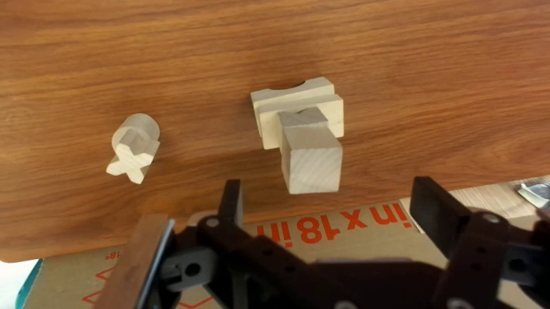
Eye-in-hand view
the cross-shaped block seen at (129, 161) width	0.9 inches.
